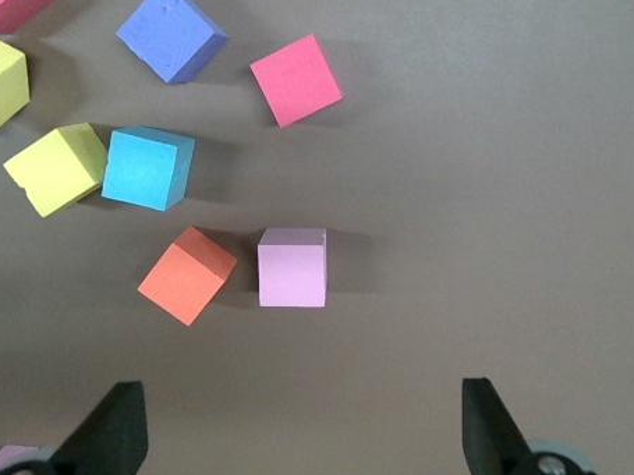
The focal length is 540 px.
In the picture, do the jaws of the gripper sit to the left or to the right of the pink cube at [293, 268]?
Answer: Right
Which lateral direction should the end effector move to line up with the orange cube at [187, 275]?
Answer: Left
